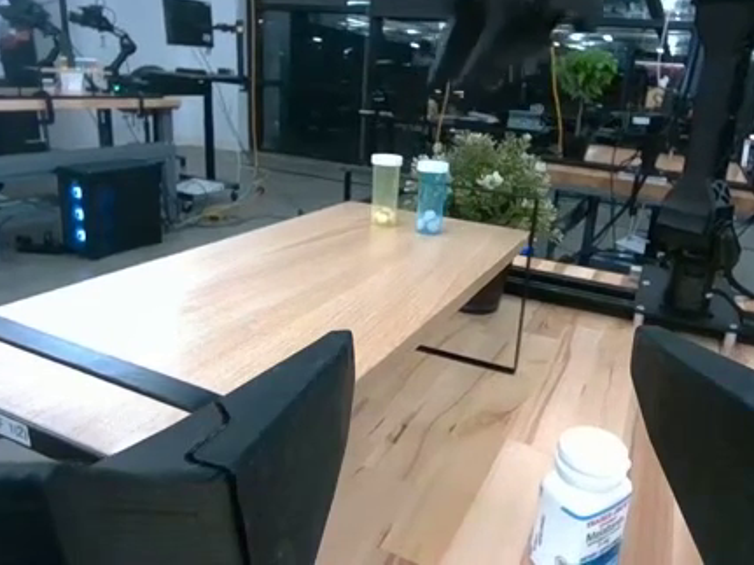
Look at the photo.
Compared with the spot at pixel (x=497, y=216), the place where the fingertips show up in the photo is lower.
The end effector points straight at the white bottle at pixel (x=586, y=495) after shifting 7.0 cm right and 17.6 cm down.
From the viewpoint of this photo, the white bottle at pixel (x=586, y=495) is 31.2 cm away.
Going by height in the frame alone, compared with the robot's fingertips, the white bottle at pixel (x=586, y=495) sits lower.
